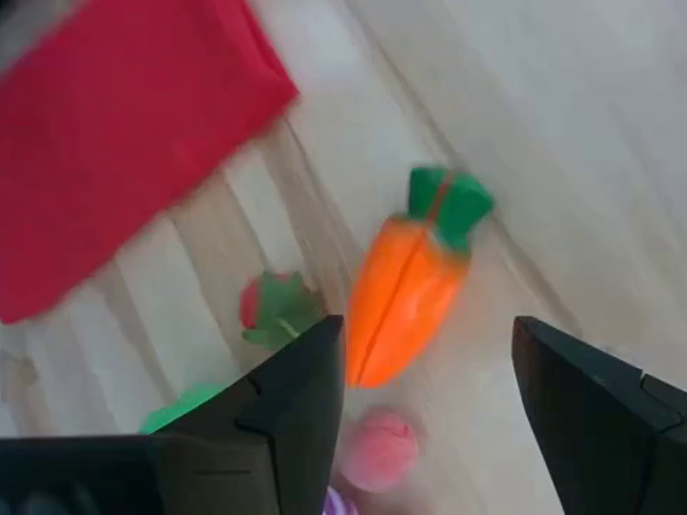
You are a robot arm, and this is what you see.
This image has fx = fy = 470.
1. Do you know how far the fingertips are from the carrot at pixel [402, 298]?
The carrot at pixel [402, 298] is 51 mm away.
